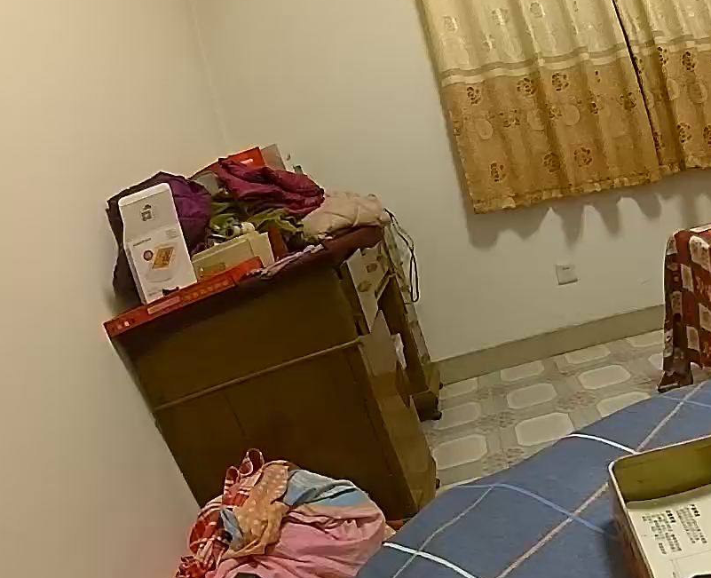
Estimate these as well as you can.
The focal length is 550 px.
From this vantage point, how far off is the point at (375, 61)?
~2.247 metres

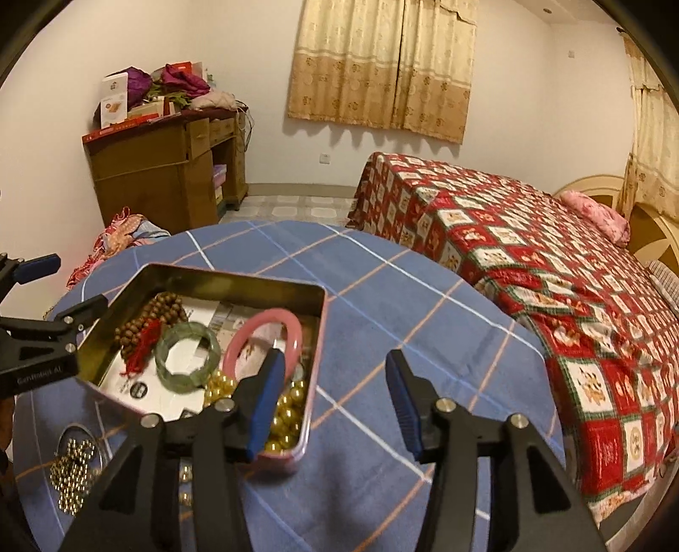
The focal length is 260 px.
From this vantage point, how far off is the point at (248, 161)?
~2.007 metres

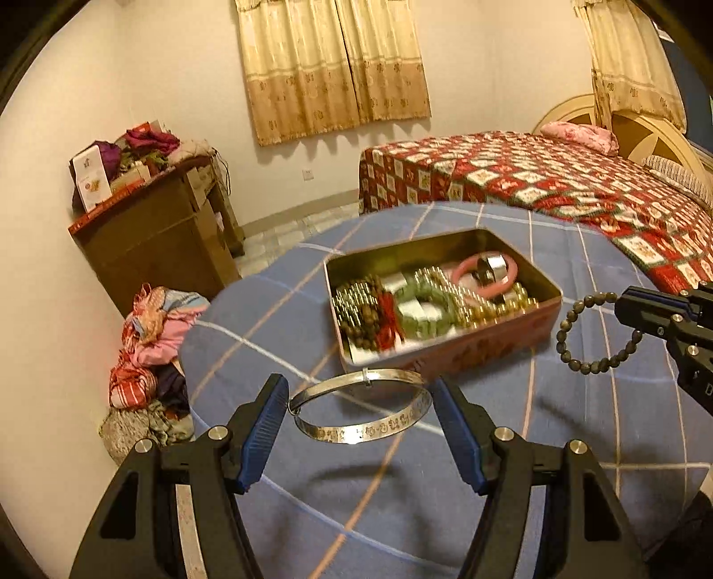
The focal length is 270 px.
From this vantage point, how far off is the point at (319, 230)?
~1.986 metres

